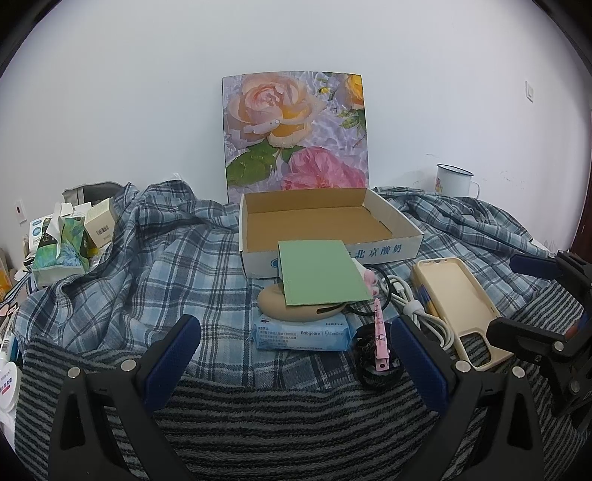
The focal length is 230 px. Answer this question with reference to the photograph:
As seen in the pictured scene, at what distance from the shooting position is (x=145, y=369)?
2.37 inches

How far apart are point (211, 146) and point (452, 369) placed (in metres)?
0.52

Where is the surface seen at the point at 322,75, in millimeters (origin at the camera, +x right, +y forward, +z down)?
(55, 390, -347)

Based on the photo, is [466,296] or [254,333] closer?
[254,333]

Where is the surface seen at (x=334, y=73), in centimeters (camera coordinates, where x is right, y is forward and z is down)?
(8.2, 39.0, -35.8)

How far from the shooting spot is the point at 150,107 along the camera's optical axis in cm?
36.9

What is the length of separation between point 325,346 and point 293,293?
4.7 cm

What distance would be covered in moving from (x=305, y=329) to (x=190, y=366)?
105 millimetres

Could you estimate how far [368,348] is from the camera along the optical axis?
0.481 ft

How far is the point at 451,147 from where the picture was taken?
0.53 m

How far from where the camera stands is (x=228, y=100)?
387mm

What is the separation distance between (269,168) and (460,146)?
580mm

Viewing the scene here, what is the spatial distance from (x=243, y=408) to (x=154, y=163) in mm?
515

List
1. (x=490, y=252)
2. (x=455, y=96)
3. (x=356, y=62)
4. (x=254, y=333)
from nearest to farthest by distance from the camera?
(x=254, y=333) < (x=490, y=252) < (x=356, y=62) < (x=455, y=96)

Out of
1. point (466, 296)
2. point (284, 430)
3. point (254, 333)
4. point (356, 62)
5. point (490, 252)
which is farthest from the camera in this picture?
point (356, 62)

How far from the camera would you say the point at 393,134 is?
0.49m

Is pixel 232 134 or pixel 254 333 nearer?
pixel 254 333

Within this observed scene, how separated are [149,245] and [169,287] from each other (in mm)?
113

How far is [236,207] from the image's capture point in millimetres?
400

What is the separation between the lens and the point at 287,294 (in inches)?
6.70

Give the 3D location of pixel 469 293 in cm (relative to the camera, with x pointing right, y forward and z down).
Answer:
(18.9, 19.3, 5.6)

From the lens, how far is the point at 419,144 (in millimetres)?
517

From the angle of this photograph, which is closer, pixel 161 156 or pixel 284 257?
pixel 284 257
